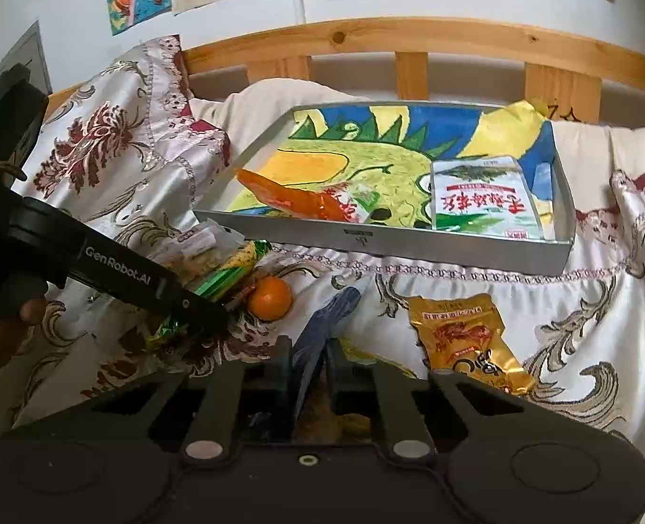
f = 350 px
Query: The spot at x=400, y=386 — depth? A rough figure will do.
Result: That's 3 in.
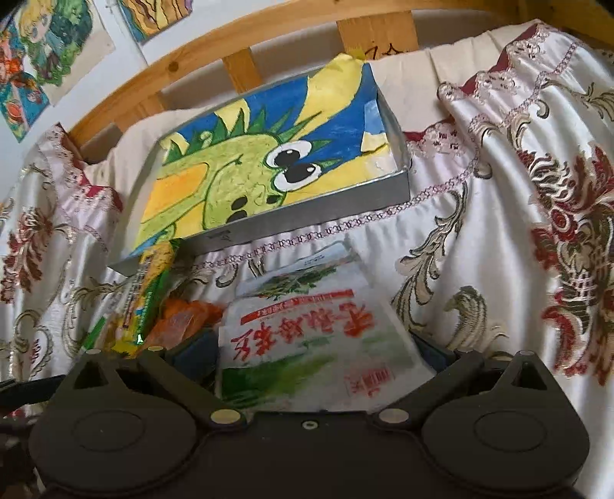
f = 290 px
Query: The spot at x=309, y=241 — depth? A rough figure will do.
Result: That's 9 in.
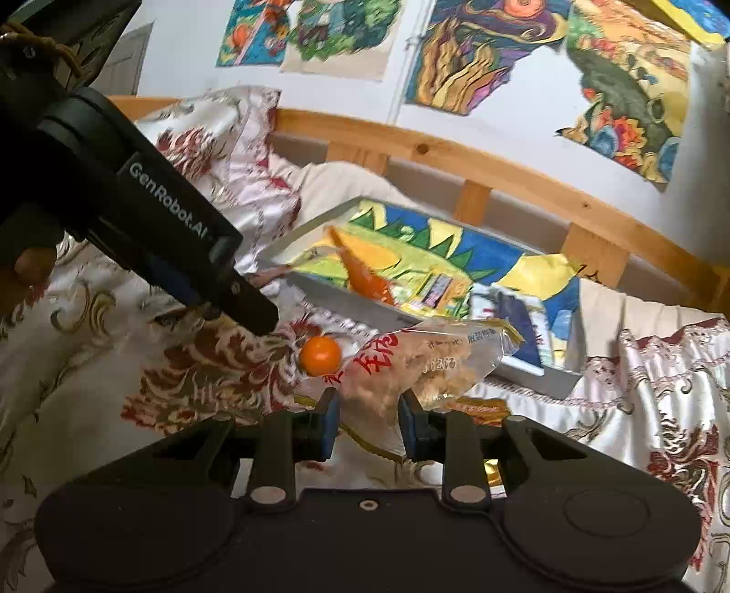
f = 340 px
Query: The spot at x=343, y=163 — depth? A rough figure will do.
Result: That's 22 in.
